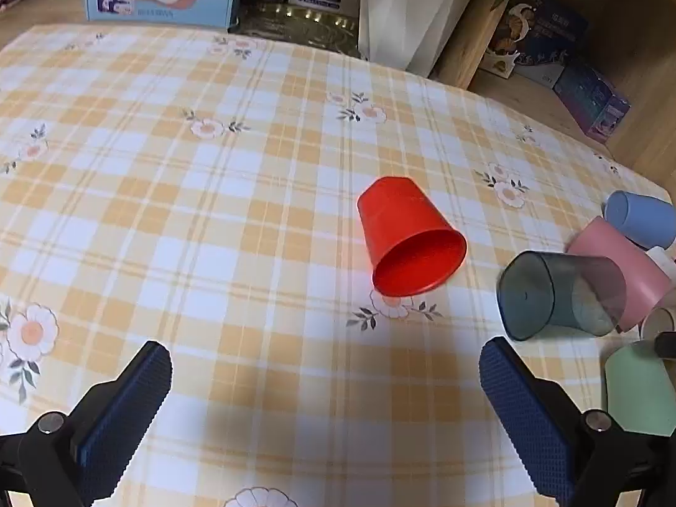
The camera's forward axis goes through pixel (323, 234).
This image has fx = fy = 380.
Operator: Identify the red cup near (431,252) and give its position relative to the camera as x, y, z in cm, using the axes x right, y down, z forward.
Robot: [7.8, 1.5, 27.1]
